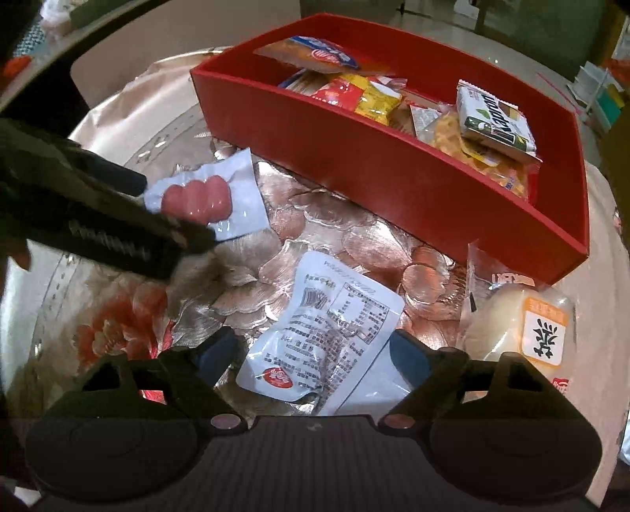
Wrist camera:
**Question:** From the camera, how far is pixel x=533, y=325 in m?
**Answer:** about 0.110 m

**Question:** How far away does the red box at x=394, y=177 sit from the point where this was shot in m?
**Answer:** about 0.148 m

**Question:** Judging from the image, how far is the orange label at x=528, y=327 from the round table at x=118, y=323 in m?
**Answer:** about 0.235 m

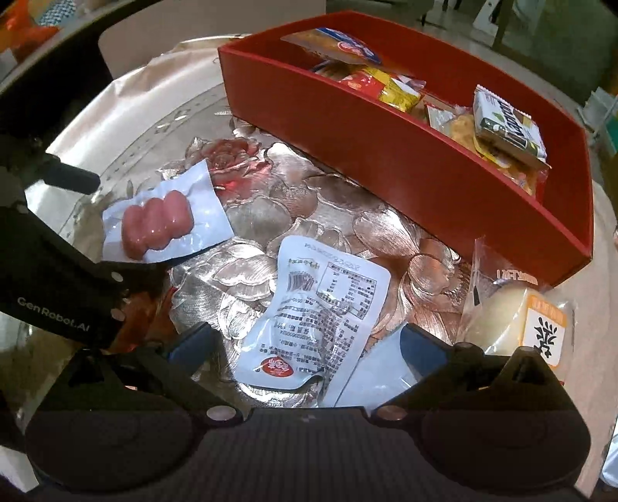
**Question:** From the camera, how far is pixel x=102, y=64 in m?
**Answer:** about 0.219 m

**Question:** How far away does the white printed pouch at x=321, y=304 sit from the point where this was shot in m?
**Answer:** about 0.148 m

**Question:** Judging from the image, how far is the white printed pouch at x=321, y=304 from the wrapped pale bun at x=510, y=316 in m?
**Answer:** about 0.096 m

